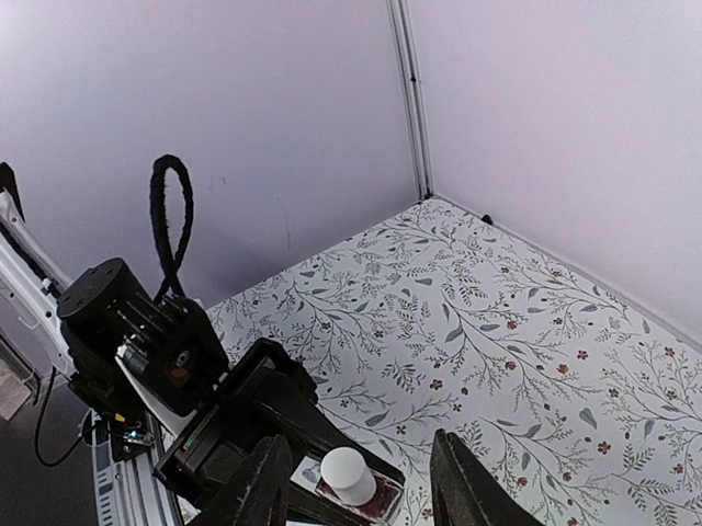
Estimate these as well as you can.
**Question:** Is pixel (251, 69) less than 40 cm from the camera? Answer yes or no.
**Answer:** no

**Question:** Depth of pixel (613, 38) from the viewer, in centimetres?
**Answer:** 34.8 cm

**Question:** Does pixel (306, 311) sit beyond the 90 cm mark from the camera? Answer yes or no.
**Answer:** no

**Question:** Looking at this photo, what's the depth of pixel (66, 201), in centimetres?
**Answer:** 51.7 cm

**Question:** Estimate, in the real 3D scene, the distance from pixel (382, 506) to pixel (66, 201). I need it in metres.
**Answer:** 0.674 m

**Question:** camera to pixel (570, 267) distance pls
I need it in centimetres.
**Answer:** 59.1 cm

